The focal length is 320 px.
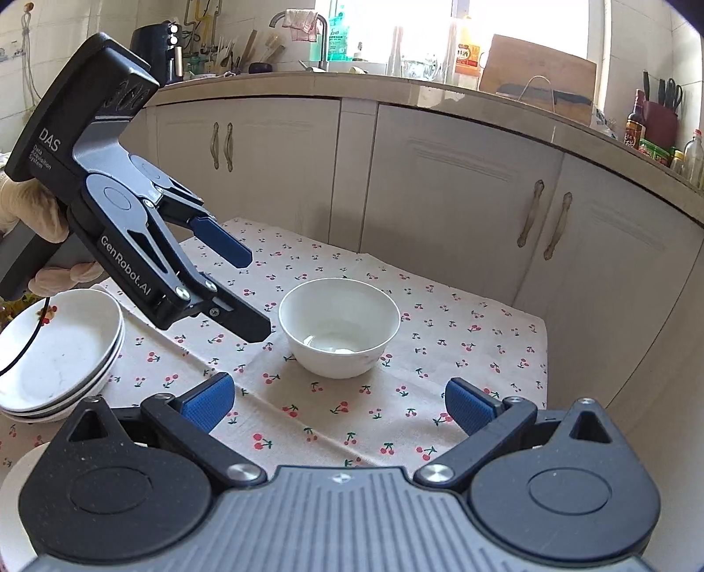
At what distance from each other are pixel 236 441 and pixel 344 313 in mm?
165

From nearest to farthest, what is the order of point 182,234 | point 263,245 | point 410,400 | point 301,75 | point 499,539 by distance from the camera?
point 499,539, point 410,400, point 263,245, point 301,75, point 182,234

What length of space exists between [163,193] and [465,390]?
0.645 ft

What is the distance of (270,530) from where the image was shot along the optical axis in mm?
39

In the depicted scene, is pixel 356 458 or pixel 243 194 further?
pixel 243 194

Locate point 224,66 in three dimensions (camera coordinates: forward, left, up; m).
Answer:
(1.091, 0.506, 1.027)

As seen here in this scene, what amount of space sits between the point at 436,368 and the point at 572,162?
1.525 feet

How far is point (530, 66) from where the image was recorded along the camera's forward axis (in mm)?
649

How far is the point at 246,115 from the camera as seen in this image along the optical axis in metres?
0.722

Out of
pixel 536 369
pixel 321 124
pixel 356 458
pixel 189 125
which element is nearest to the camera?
pixel 356 458

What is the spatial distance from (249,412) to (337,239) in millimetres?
588

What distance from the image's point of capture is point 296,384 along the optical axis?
28.1 cm

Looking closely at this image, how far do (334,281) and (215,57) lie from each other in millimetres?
1453

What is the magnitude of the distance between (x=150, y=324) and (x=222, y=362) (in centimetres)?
10.7

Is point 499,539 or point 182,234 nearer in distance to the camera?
point 499,539

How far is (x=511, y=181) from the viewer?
0.524 m

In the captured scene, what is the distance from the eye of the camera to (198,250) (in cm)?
46.9

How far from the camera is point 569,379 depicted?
62.9 cm

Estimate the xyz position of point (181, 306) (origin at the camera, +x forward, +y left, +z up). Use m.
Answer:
(0.118, 0.062, -0.002)

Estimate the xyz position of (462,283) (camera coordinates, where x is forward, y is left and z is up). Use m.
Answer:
(0.675, -0.263, 0.039)

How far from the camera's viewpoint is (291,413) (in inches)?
9.93

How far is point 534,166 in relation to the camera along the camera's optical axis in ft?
1.592

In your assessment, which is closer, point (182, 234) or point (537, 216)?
point (537, 216)
